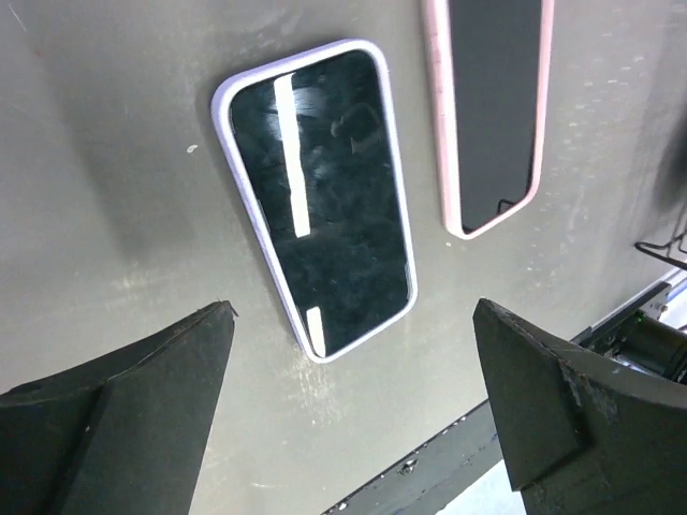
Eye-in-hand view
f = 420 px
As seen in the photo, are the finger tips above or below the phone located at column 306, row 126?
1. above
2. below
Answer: 2
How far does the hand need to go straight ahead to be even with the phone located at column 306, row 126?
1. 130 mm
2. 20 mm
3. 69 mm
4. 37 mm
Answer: 3
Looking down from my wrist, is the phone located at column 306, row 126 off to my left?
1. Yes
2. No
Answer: 1
